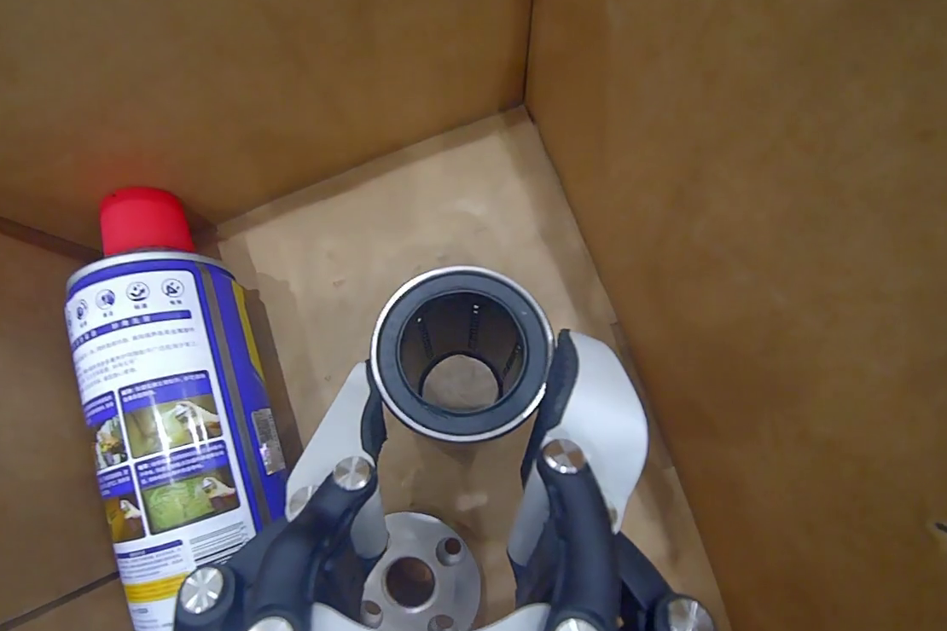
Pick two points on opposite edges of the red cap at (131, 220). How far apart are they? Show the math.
Actual size: about 3.1 cm
Opposite edges: (100, 222), (185, 218)
Apparent size = sqrt((185 - 100)^2 + (222 - 218)^2) = 85 px
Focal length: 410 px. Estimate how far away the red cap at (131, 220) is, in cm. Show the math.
Depth = focal length * actual size / apparent size = 410 * 3.1 / 85 = 15.0 cm
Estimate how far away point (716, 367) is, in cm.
11.3
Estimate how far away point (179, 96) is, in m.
0.125
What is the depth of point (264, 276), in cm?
19.1
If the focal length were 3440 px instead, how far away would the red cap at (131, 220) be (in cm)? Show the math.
Depth = focal length * actual size / apparent size = 3440 * 3.1 / 85 = 125.5 cm
